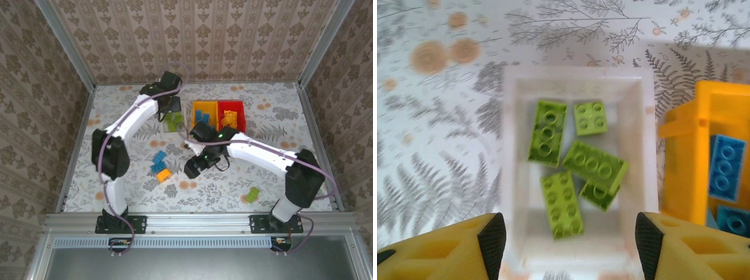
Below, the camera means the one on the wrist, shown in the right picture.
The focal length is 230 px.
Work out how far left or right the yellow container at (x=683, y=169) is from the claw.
10.7 cm right
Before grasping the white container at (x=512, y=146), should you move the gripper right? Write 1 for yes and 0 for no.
0
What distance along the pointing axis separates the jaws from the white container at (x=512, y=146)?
approx. 8.6 cm
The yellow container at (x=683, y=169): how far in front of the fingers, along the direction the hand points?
approx. 10.7 cm
